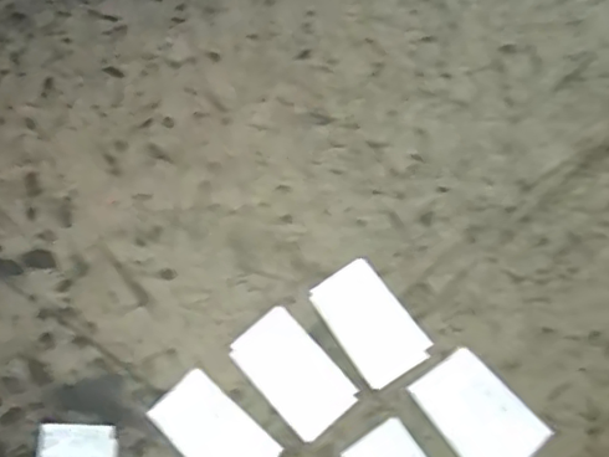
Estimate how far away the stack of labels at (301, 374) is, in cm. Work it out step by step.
Opposite edges: (251, 326), (335, 420)
Real span ≈ 10.0 cm
Apparent span = √((335 - 251)² + (420 - 326)²) = 126 px
Focal length ≈ 710 px
Depth = focal length × real span / apparent span = 710 × 10.0 / 126 = 56.3 cm
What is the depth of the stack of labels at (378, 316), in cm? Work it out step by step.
Opposite edges: (336, 271), (406, 372)
Real span ≈ 10.0 cm
Apparent span = √((406 - 336)² + (372 - 271)²) = 123 px
Depth = focal length × real span / apparent span = 710 × 10.0 / 123 = 57.7 cm
